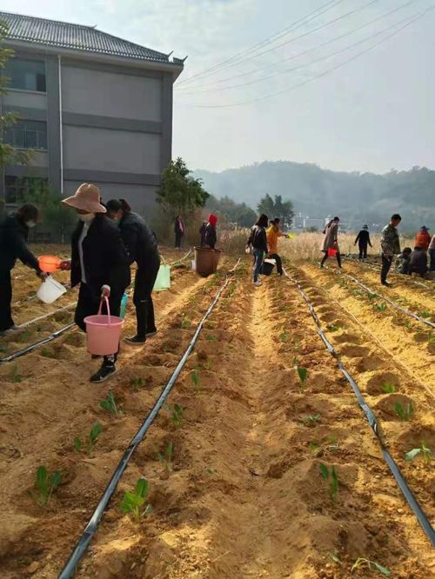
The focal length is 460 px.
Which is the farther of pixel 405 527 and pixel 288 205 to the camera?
pixel 288 205

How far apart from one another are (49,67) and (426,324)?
68.2 feet

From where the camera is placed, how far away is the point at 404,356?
4988 millimetres

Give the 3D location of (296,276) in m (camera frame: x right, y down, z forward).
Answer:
(2.01, -0.34, 11.84)

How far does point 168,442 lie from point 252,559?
3.34 ft

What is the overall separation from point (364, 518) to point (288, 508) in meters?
0.37

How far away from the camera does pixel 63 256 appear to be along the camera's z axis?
48.9ft

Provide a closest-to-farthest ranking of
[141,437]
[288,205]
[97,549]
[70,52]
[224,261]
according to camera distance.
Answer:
[97,549] → [141,437] → [224,261] → [70,52] → [288,205]

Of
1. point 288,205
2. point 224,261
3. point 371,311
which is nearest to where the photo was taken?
point 371,311

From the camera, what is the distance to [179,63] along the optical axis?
71.9ft

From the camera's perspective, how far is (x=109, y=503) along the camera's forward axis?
2.27 meters

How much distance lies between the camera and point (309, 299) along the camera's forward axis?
26.7 ft

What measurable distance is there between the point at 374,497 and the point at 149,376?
7.28 feet

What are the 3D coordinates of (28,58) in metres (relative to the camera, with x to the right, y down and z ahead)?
(-8.47, -10.34, 20.73)

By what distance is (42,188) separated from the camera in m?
19.8

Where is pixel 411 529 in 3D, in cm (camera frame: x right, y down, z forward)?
(91, 112, 216)

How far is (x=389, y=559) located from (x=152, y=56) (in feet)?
80.2

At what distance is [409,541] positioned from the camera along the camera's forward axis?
2.09 metres

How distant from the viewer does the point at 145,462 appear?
270cm

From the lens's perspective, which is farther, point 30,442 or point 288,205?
point 288,205

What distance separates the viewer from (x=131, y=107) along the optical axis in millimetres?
22141

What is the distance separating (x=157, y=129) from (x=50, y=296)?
63.4 feet

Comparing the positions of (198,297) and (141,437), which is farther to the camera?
(198,297)
